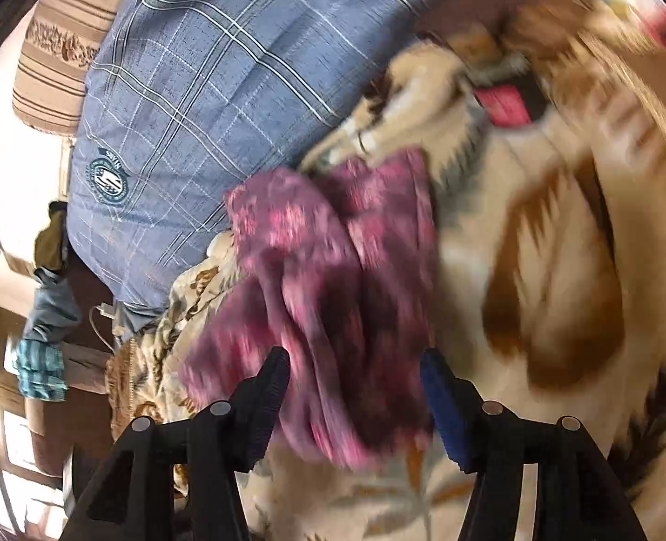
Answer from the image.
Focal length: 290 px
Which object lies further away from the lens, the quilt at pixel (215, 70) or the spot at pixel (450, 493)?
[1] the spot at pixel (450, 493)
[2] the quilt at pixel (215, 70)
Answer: [2]
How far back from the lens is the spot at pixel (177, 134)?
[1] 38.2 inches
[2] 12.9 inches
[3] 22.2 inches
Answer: [2]
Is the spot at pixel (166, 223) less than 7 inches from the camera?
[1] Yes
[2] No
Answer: [2]
